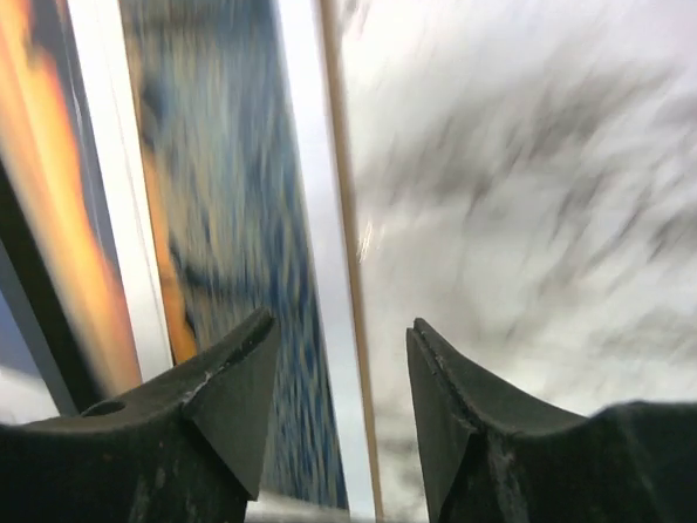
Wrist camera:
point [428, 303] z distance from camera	19.9 cm
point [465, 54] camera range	15.5 cm
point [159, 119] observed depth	20.1 cm
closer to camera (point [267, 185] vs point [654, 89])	Point [654, 89]
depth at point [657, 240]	15.9 cm
